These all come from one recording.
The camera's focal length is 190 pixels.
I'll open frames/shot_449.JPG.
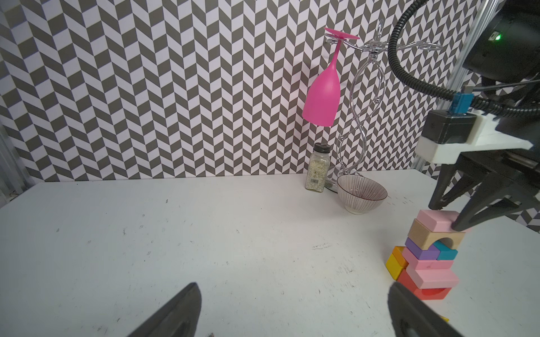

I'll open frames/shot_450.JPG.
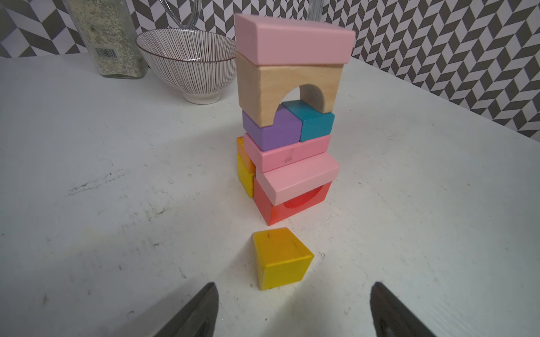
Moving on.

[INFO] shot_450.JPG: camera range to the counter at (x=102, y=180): 15.9 centimeters
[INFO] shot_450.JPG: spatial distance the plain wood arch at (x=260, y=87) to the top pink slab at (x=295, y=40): 2.8 centimeters
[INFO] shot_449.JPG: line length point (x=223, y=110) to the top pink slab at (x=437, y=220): 48.1 centimeters
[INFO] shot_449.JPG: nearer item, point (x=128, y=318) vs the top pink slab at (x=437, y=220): Point (x=128, y=318)
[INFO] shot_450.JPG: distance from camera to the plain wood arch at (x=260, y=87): 10.0 centimeters
